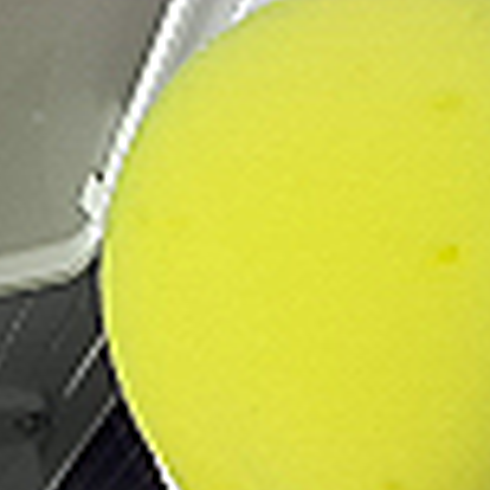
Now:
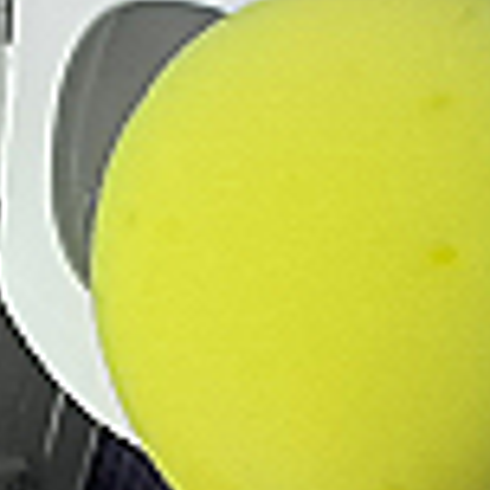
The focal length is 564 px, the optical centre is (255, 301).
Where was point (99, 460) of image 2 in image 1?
[120, 408]
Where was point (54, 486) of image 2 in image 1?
[64, 425]
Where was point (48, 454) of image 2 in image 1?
[70, 392]
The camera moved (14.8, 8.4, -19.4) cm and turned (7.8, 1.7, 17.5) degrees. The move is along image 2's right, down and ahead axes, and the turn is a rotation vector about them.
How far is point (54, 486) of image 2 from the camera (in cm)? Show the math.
In image 1: (64, 425)
Lens distortion: small
Corrected for the turn = (64, 425) rotated by (-7.8, -1.7, -17.5) degrees = (97, 567)
Parallax in y = 567 − 486 = 81 px
Pixels from centre = 567 − 301 = 266 px
Depth = (focal length × move down − pixels from centre × move ahead) ÷ parallax = (564 × 8.4 − 266 × (-19.4)) ÷ 81 = (4737.6 − (-5160.4)) ÷ 81 = 9898 ÷ 81 = 122.2 cm
